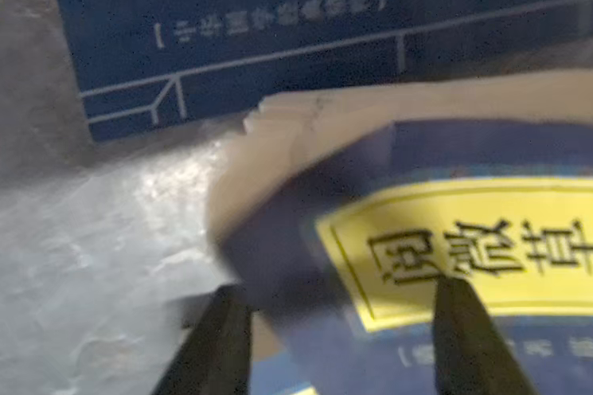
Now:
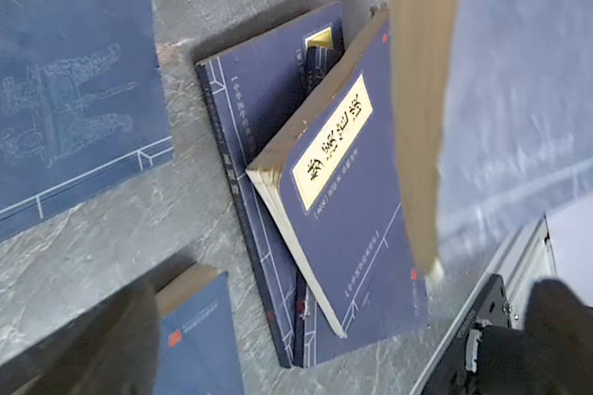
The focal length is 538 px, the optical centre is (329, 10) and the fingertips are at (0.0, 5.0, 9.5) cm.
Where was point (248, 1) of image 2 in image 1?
out of view
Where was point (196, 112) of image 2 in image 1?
out of view
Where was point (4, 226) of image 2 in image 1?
[528, 30]
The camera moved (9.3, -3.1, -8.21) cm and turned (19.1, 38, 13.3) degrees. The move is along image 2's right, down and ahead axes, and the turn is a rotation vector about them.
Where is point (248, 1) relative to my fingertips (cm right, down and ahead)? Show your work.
Match in image 1: out of view, so can't triangulate
Depth by eye: about 35.3 cm
Right of the camera = (x - centre x) * depth / focal length = (248 - 329) * 35.3 / 538 = -5.3 cm
Down from the camera = (y - centre y) * depth / focal length = (1 - 10) * 35.3 / 538 = -0.6 cm
Offset = (right, down, depth) - fingertips = (-5.3, -0.6, 35.3) - (0.0, 5.0, 9.5) = (-5.3, -5.6, 25.8) cm
Would closing now pinch that exact spot? no
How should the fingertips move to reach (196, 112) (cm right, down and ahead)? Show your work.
Match in image 1: out of view, so can't triangulate
Depth by eye: about 30.4 cm
Right of the camera: about -7.6 cm
Down from the camera: about 5.4 cm
Offset = (right, down, depth) - fingertips = (-7.6, 5.4, 30.4) - (0.0, 5.0, 9.5) = (-7.6, 0.4, 20.9) cm
Would closing now pinch that exact spot? no
